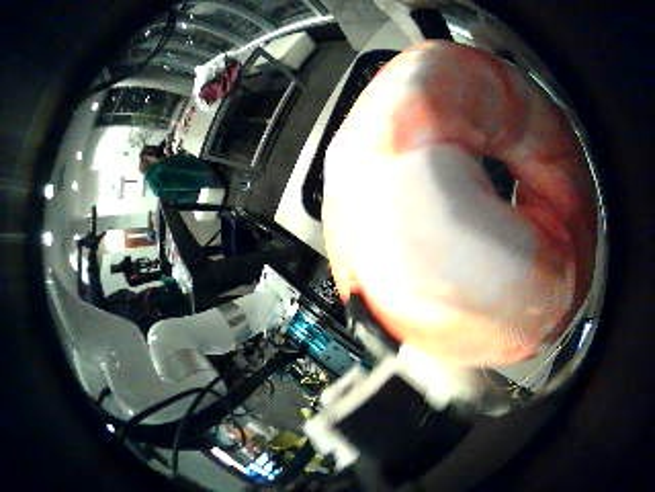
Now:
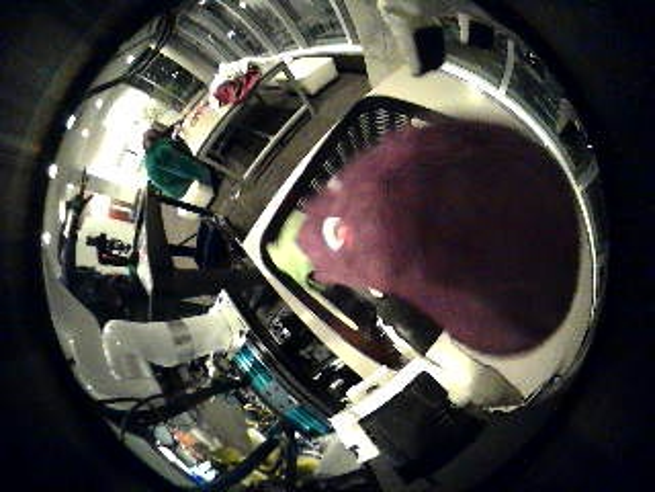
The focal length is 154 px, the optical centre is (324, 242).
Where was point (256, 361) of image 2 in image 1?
[311, 326]
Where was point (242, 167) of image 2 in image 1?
[246, 158]
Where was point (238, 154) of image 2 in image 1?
[239, 148]
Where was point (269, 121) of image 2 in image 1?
[259, 108]
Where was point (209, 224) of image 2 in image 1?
[230, 218]
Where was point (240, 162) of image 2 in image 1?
[243, 155]
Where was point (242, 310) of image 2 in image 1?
[289, 278]
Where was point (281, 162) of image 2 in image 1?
[282, 146]
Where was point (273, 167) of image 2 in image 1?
[275, 151]
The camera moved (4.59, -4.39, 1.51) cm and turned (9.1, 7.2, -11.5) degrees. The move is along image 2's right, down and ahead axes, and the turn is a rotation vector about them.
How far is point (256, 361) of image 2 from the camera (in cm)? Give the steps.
Same point in image 1: (311, 326)
Lens distortion: too large to triangulate
Depth: about 30.6 cm
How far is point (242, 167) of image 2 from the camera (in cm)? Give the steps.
Same point in image 1: (246, 158)
Lens distortion: too large to triangulate
Depth: about 148.4 cm
